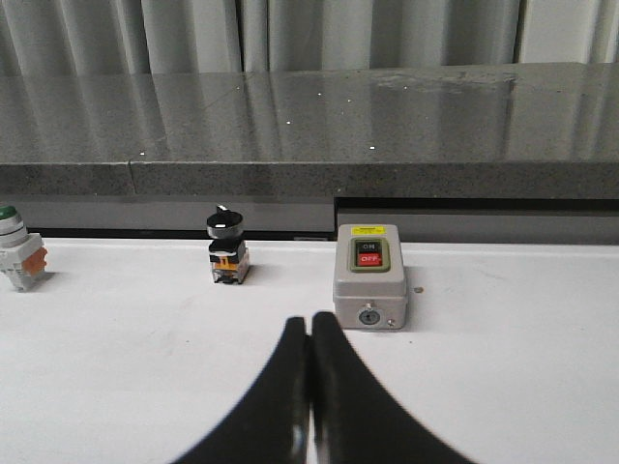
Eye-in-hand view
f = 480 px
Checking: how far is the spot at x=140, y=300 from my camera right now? Roughly 45.2 cm from the viewpoint.
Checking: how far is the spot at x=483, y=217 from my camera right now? Roughly 51.4 cm from the viewpoint.
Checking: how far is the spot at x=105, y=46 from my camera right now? Roughly 113.5 cm from the viewpoint.
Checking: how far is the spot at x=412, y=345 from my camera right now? Roughly 38.0 cm from the viewpoint.
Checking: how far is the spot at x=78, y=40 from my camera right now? Roughly 110.9 cm from the viewpoint.
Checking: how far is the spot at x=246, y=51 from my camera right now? Roughly 106.5 cm from the viewpoint.
